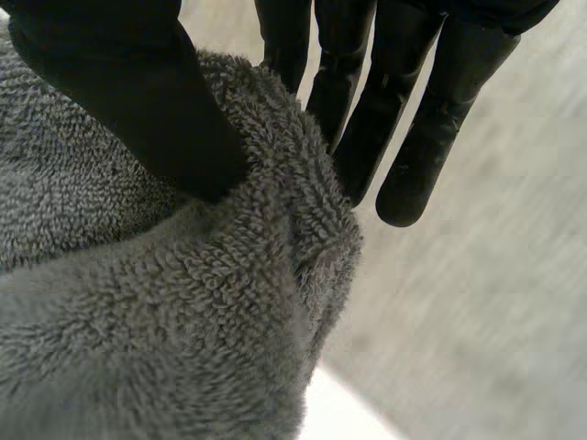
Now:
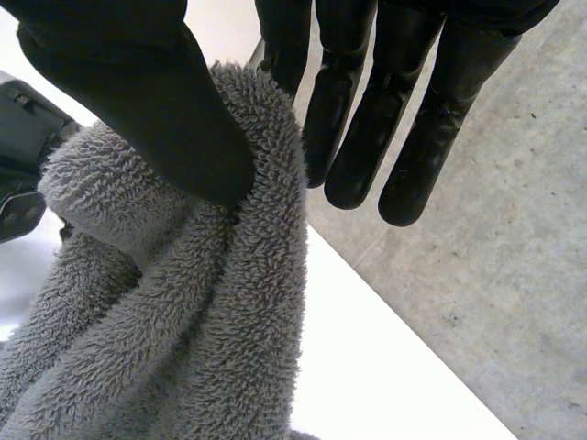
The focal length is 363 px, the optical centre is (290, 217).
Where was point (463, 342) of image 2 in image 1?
[375, 366]
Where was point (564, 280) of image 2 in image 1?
[472, 280]
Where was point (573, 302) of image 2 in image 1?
[483, 302]
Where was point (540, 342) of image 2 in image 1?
[456, 353]
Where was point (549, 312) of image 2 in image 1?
[461, 317]
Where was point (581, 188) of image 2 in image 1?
[477, 178]
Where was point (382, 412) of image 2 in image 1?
out of view
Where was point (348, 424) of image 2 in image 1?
out of view
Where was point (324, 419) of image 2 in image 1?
out of view
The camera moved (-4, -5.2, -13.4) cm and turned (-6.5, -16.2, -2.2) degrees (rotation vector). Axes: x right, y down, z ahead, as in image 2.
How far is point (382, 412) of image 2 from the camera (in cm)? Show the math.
Match in image 1: out of view, so can't triangulate
Depth ≈ 49.0 cm
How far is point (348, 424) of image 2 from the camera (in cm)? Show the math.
Match in image 1: out of view, so can't triangulate
Depth ≈ 44.8 cm
